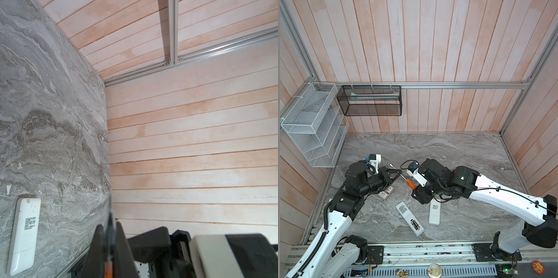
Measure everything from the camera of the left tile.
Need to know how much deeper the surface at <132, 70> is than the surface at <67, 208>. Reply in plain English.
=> Around 0.438 m deeper.
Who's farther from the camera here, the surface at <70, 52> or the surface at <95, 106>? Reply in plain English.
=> The surface at <95, 106>, by depth.
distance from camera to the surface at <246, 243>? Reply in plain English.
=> 0.118 m.
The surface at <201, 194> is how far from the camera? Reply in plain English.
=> The camera is 0.778 m from the surface at <201, 194>.
